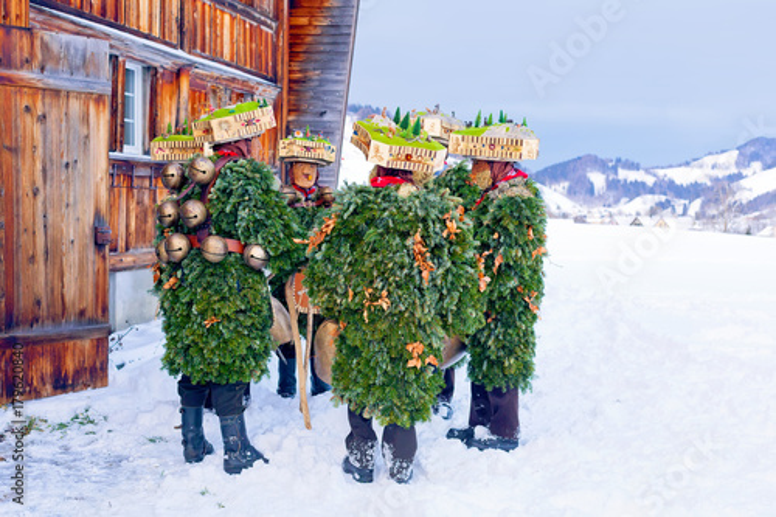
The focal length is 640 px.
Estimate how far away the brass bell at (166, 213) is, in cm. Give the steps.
Endpoints: (168, 199), (168, 228)
True span ≈ 16.9 cm
Span in the image = 228 - 199 = 29 px
Depth = focal length * true span / span in the image = 640 * 16.9 / 29 = 373.0 cm
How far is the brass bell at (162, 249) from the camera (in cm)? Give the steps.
Endpoints: (161, 239), (165, 263)
True span ≈ 14.7 cm
Span in the image = sqrt((165 - 161)^2 + (263 - 239)^2) = 24 px
Depth = focal length * true span / span in the image = 640 * 14.7 / 24 = 392.0 cm
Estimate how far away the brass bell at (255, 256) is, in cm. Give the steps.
Endpoints: (255, 244), (255, 270)
True span ≈ 15.2 cm
Span in the image = 270 - 244 = 26 px
Depth = focal length * true span / span in the image = 640 * 15.2 / 26 = 374.2 cm
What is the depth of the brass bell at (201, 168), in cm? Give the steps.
Endpoints: (201, 155), (201, 184)
True span ≈ 16.8 cm
Span in the image = 184 - 155 = 29 px
Depth = focal length * true span / span in the image = 640 * 16.8 / 29 = 370.8 cm
